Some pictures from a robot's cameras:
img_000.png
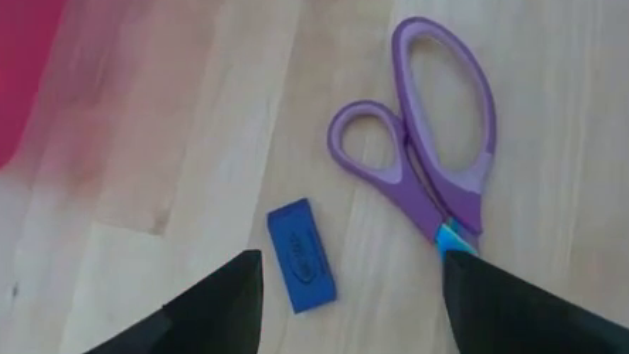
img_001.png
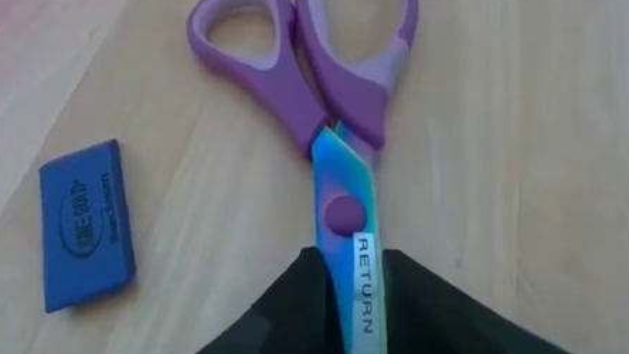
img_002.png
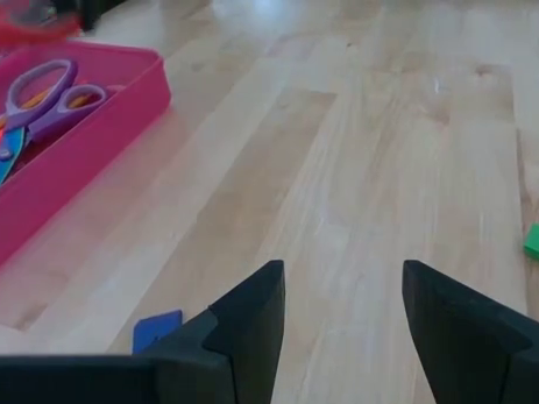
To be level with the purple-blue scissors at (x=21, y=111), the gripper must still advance 20.2 centimetres.
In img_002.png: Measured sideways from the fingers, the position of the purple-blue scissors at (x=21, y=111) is 23.6 centimetres to the left.
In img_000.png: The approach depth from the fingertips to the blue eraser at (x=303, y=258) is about 8.9 centimetres.
